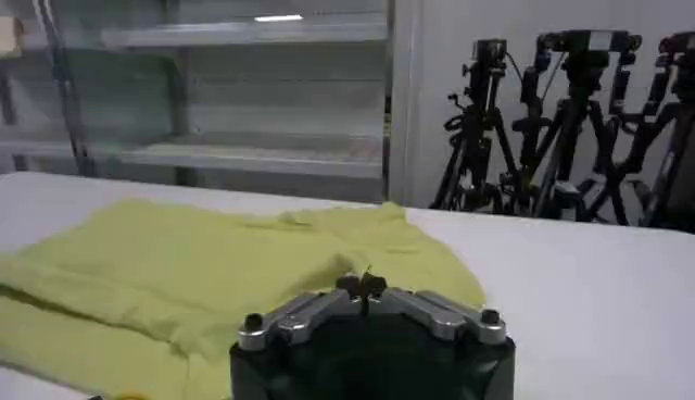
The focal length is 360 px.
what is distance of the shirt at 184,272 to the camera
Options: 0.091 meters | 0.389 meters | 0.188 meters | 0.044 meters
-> 0.389 meters
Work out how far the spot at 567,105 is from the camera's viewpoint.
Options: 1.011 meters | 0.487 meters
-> 1.011 meters
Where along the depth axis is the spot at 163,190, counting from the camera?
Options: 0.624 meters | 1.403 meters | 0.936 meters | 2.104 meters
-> 0.624 meters
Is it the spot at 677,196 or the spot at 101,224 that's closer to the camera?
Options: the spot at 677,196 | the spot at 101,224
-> the spot at 101,224
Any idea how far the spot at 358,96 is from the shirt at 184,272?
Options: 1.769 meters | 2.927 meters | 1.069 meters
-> 1.069 meters
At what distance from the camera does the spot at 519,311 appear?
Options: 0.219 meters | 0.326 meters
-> 0.326 meters
